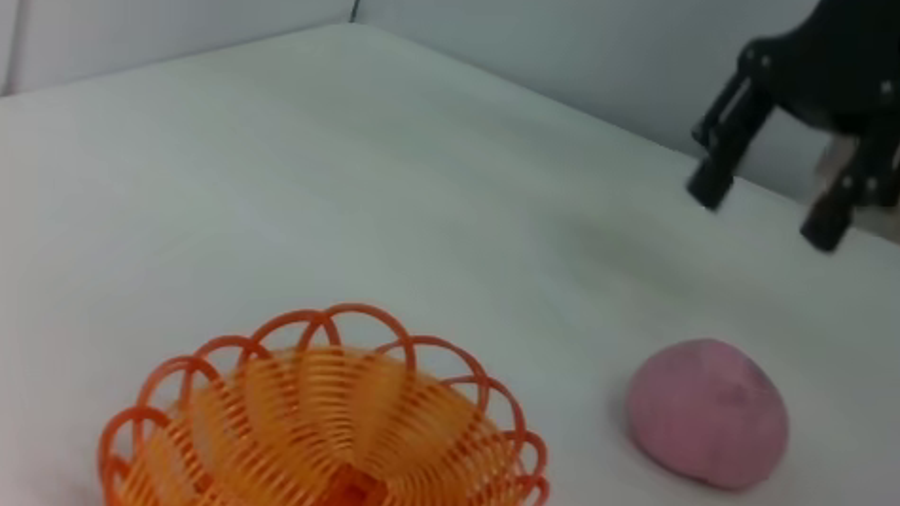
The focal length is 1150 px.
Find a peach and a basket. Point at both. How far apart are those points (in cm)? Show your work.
Peach: pixel (709, 414), depth ≈ 45.6 cm
Basket: pixel (321, 482), depth ≈ 38.3 cm
Offset across the image ≈ 14.9 cm
Depth offset = 45.6 - 38.3 = 7.3 cm
Total distance = sqrt(offset across the image^2 + depth offset^2) = sqrt(14.9^2 + 7.3^2) = 16.6 cm
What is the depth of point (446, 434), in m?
0.393
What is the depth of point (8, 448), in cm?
37.9
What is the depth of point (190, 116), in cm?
67.1
